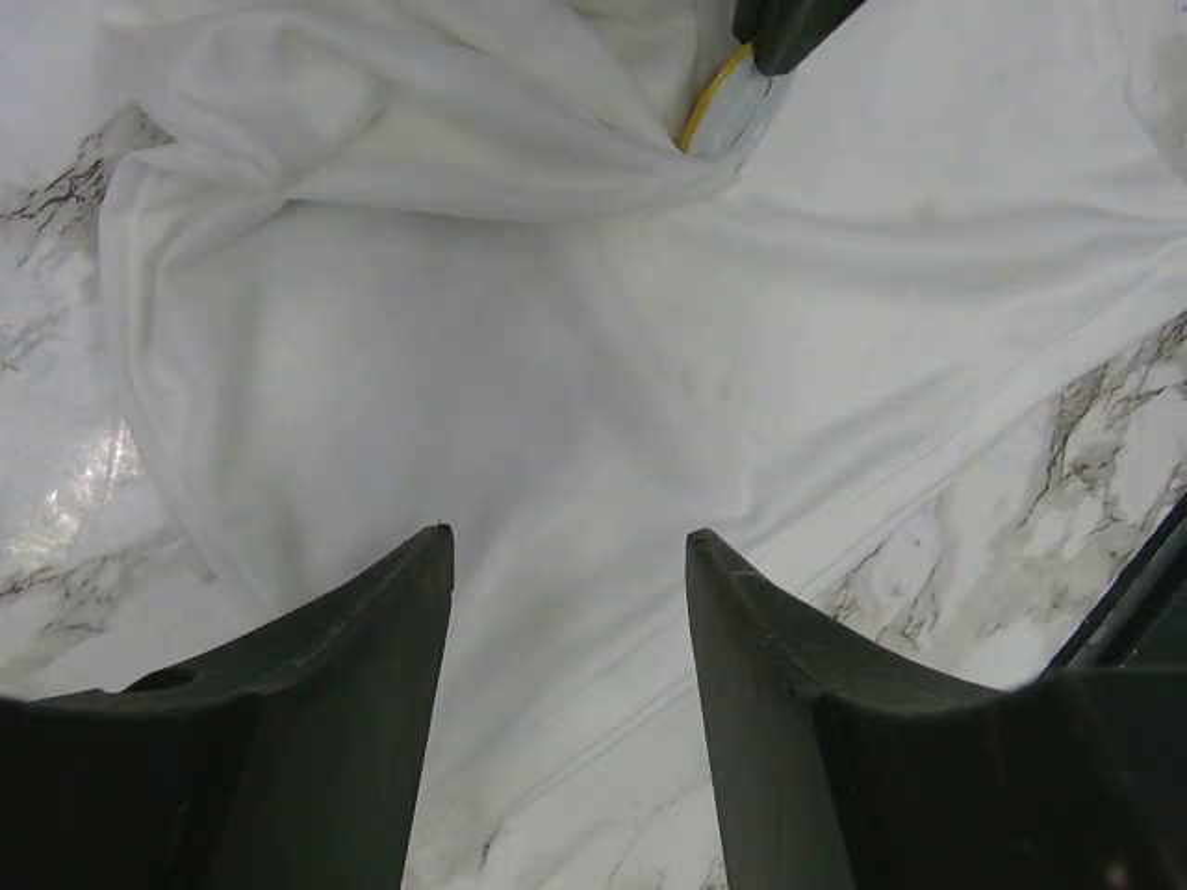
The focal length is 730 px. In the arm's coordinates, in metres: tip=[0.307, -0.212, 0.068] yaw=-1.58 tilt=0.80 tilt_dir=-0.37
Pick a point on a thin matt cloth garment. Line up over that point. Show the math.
Thin matt cloth garment: pixel (427, 279)
Where the gripper would land: (512, 499)
Offset right in the picture ~ -0.021 m
Offset up in the picture ~ 0.058 m
Picture right, in the arm's axes = (cos(yaw), sin(yaw)) = (cos(-1.58), sin(-1.58)) = (-0.009, -1.000)
Picture up, in the arm's axes = (-sin(yaw), cos(yaw)) = (1.000, -0.009)
Move = offset right * picture right + offset up * picture up = -0.021 * (-0.009, -1.000) + 0.058 * (1.000, -0.009) = (0.058, 0.020) m
Target = tip + move = (0.307, -0.212) + (0.058, 0.020) = (0.365, -0.192) m
Distance to move = sqrt(0.058**2 + 0.020**2) = 0.061 m
Already lined up (within 0.02 m)? 0.061 >= 0.02, so no
